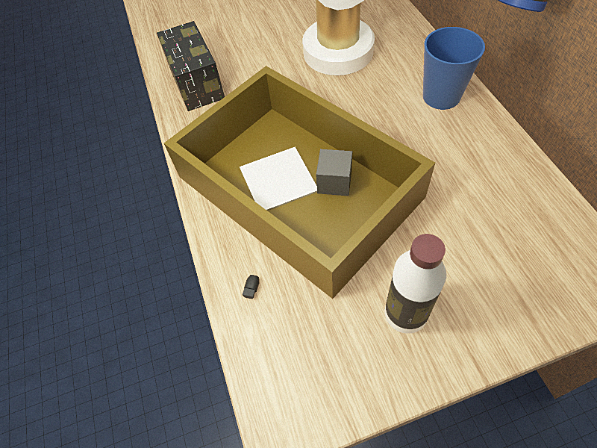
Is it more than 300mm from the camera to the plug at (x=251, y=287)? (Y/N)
Y

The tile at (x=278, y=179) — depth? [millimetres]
664mm

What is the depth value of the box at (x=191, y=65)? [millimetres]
710mm

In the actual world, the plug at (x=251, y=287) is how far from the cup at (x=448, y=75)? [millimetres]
408mm

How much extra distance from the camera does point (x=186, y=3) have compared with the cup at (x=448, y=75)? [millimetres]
273mm

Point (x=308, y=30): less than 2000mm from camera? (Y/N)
Y

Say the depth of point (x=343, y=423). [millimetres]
491mm

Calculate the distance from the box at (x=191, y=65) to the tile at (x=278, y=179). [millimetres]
232mm

